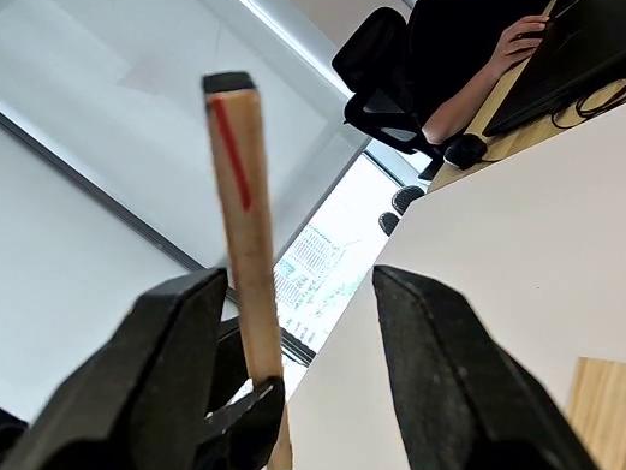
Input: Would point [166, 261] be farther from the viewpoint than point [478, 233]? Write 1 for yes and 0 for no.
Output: 1
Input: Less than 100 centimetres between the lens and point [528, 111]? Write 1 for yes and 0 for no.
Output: 1
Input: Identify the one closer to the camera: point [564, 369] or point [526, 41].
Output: Point [564, 369]
